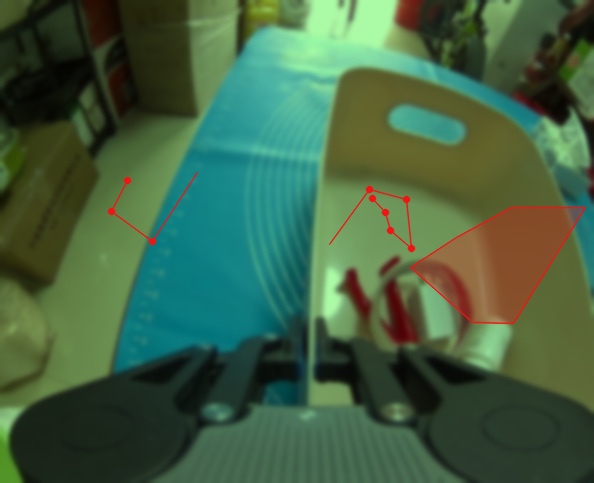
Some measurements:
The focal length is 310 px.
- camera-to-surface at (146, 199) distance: 78.4 centimeters
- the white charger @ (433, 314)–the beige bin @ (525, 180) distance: 15.8 centimeters
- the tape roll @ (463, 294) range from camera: 22.7 centimeters
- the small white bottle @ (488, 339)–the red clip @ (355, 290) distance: 11.8 centimeters
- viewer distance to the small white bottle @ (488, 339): 19.7 centimeters
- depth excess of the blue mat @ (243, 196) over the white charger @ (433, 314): 5.9 centimeters
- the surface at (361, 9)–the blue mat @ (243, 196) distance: 229.6 centimeters
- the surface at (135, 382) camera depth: 6.2 centimeters
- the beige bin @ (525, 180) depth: 22.4 centimeters
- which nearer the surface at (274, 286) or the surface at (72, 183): The surface at (274, 286)
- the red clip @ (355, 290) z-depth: 24.1 centimeters
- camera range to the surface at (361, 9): 174.9 centimeters
